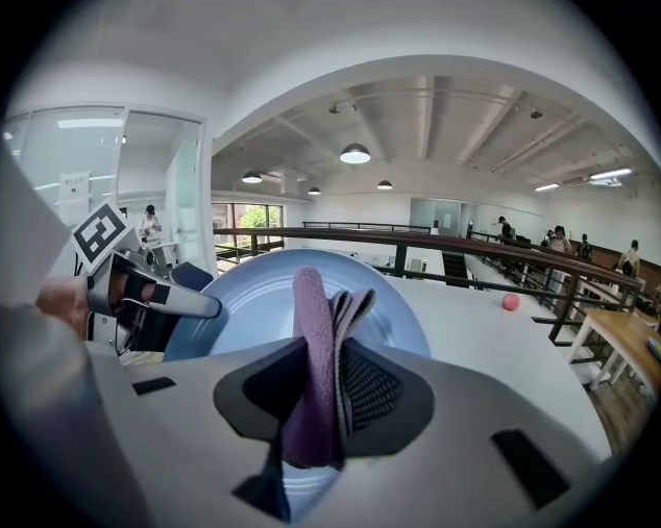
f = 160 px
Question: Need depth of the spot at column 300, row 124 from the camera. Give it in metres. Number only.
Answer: 3.22

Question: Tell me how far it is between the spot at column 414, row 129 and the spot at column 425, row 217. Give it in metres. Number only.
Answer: 3.36

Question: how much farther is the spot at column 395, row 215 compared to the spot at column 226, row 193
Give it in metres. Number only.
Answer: 1.78

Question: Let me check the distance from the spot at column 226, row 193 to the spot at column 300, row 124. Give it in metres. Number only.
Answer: 3.07

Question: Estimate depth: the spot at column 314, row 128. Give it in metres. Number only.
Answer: 3.46

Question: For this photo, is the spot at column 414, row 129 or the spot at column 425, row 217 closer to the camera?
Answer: spot at column 414, row 129

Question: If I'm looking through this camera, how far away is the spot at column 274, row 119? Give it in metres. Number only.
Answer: 2.83

